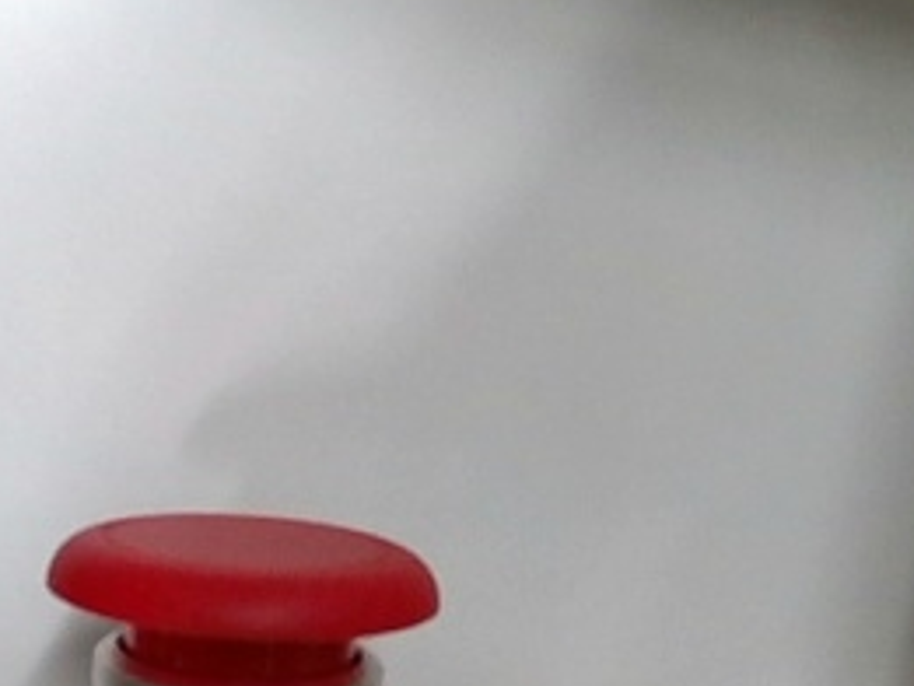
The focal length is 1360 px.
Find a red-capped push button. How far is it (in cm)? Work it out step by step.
Location: (243, 603)
Opposite edges: (75, 605), (435, 605)
Size in pixels = 435 - 75 = 360 px
Real size ~ 3.5 cm
Distance = focal length * real size / size in pixels = 1360 * 3.5 / 360 = 13.2 cm
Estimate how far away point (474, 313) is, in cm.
17.2
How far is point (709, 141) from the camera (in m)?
0.174
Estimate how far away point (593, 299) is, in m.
0.174
